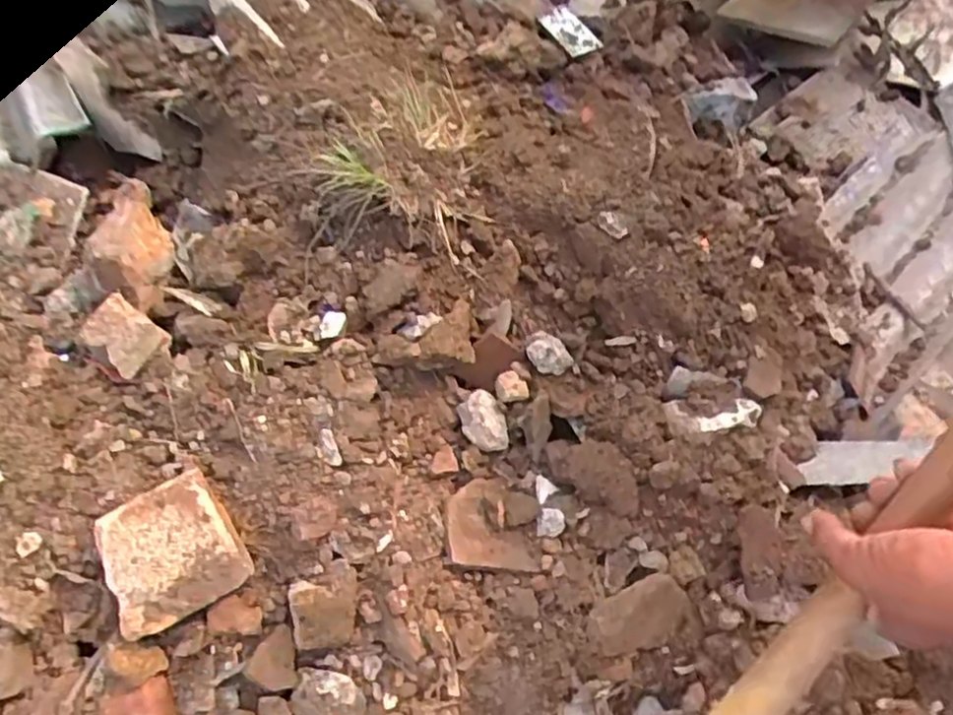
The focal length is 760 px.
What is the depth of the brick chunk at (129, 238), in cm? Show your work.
Edge pixels: (150, 192), (96, 280)
Real span ≈ 10.0 cm
Span in pixels = sqrt((150 - 96)^2 + (280 - 192)^2) = 103 px
Depth = focal length * real span / span in pixels = 760 * 10.0 / 103 = 73.8 cm
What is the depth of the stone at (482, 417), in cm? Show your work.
Edge pixels: (475, 390), (490, 452)
Real span ≈ 6.2 cm
Span in pixels = sqrt((490 - 475)^2 + (452 - 390)^2) = 64 px
Depth = focal length * real span / span in pixels = 760 * 6.2 / 64 = 73.6 cm
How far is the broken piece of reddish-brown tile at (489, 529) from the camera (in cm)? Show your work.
Edge pixels: (444, 517), (534, 517)
Real span ≈ 8.5 cm
Span in pixels = 534 - 444 = 90 px
Depth = focal length * real span / span in pixels = 760 * 8.5 / 90 = 71.8 cm
